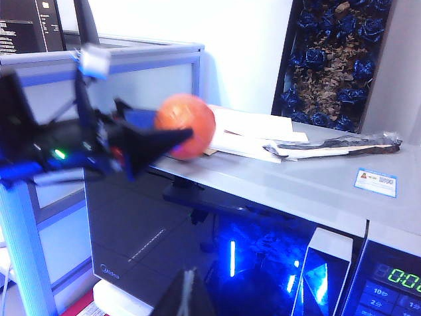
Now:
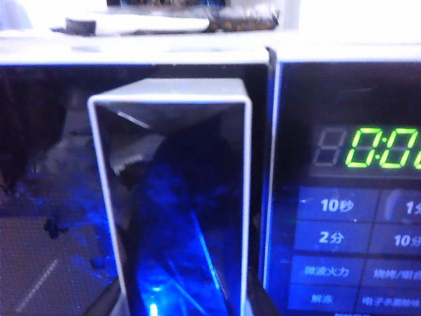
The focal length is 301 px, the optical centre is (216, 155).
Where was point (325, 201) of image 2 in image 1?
[376, 289]
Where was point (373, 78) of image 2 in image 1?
[403, 255]
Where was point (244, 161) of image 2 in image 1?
[345, 273]
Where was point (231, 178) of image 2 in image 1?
[340, 275]
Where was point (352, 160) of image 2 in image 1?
[390, 278]
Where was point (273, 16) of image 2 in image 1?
[395, 145]
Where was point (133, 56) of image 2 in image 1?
[315, 216]
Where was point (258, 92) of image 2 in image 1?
[359, 243]
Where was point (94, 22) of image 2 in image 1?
[288, 153]
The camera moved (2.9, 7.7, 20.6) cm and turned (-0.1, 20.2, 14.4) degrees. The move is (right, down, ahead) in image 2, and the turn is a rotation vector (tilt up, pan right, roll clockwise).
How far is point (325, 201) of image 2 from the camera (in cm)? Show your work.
Match in image 1: (376, 289)
Lens distortion: small
With the camera's turn undone = (376, 289) rotated by (0.1, -20.2, -14.4) degrees = (282, 246)
Parallax in y = 246 − 201 = 45 px
Pixels from centre = 246 − 155 = 91 px
Depth = (focal length × move down − pixels from centre × move ahead) ÷ parallax = (301 × 7.7 − 91 × 20.6) ÷ 45 = (2317.7 − 1874.6) ÷ 45 = 443.1 ÷ 45 = 9.8 cm
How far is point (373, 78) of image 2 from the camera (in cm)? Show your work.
Match in image 1: (403, 255)
Lens distortion: small
With the camera's turn undone = (403, 255) rotated by (0.1, -20.2, -14.4) degrees = (294, 210)
Parallax in y = 210 − 78 = 132 px
Pixels from centre = 210 − 155 = 55 px
Depth = (focal length × move down − pixels from centre × move ahead) ÷ parallax = (301 × 7.7 − 55 × 20.6) ÷ 132 = (2317.7 − 1133) ÷ 132 = 1184.7 ÷ 132 = 9.0 cm
